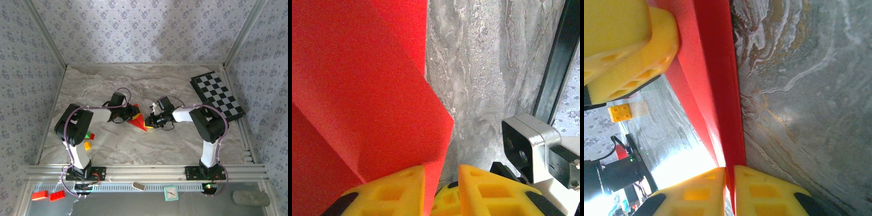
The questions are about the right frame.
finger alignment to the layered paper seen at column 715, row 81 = Left 0.7 centimetres, up 5.1 centimetres.
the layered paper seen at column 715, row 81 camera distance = 7.2 centimetres.
